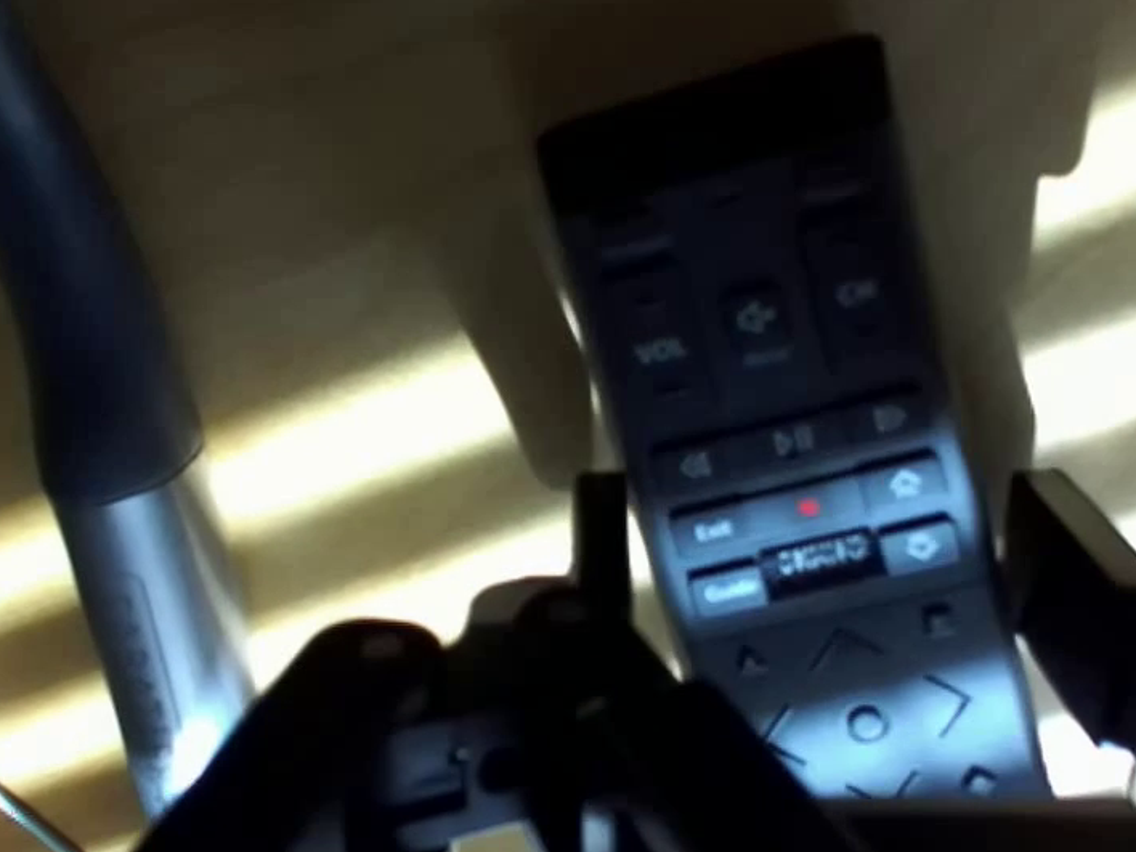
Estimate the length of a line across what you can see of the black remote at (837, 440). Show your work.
Actual size ≈ 4.1 cm
Endpoints: (631, 487), (952, 414)
Size in pixels = √((952 - 631)² + (487 - 414)²) = 329 px
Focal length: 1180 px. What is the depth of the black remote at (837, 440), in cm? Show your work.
Depth = focal length × actual size / size in pixels = 1180 × 4.1 / 329 = 14.7 cm
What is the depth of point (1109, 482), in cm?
17.0
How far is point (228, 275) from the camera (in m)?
0.166
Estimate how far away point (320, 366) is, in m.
0.170
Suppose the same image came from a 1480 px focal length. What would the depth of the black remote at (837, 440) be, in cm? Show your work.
Depth = focal length × actual size / size in pixels = 1480 × 4.1 / 329 = 18.4 cm
